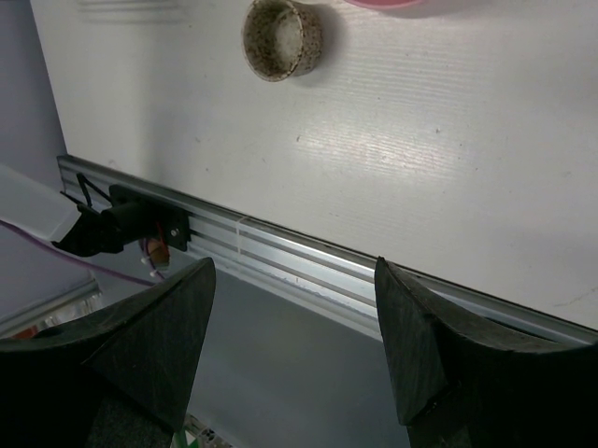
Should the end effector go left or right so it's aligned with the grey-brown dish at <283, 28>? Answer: left
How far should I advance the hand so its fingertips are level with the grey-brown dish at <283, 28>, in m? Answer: 0.289 m
